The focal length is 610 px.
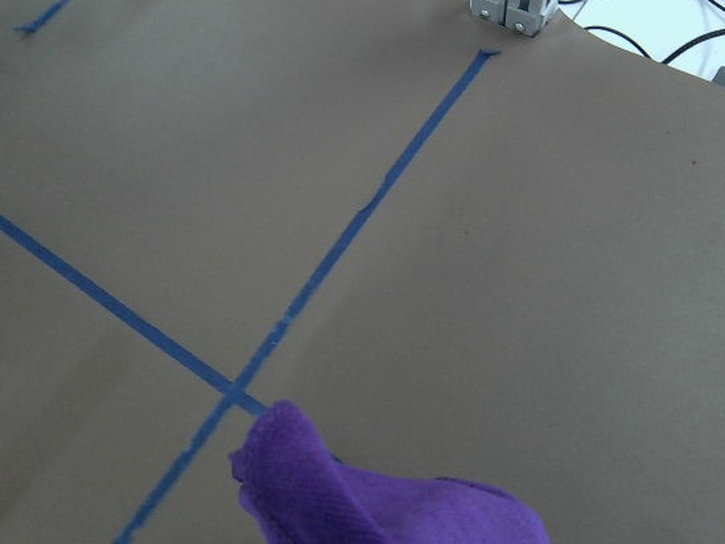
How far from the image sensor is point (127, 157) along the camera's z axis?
516 mm

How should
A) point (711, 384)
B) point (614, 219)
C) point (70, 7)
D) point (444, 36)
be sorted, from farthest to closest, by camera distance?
1. point (70, 7)
2. point (444, 36)
3. point (614, 219)
4. point (711, 384)

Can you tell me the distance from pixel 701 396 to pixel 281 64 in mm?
419

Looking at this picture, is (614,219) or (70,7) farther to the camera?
(70,7)

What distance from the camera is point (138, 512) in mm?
389

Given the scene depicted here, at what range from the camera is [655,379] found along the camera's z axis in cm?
38.4

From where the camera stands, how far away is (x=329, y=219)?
465mm

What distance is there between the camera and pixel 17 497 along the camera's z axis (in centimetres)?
40.2

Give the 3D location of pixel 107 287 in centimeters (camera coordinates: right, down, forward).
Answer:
(-19.2, 1.1, 46.4)

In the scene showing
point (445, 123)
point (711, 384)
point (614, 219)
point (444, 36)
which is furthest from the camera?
point (444, 36)

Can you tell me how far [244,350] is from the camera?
1.403ft

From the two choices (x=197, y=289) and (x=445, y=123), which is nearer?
(x=197, y=289)

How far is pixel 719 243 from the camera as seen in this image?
418 mm

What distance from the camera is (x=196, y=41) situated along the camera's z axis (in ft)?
1.859

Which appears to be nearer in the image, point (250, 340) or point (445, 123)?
point (250, 340)

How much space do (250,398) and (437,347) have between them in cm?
13.0

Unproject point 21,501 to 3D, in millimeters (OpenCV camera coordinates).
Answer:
(-221, 149, 401)

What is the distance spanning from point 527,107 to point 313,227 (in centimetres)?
19.8

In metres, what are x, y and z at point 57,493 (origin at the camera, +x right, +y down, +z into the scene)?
(-0.198, 0.144, 0.400)

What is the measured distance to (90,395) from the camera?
1.400 feet

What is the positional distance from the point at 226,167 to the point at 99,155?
0.115m

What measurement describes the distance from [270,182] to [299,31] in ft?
0.543

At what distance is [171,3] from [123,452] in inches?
16.71
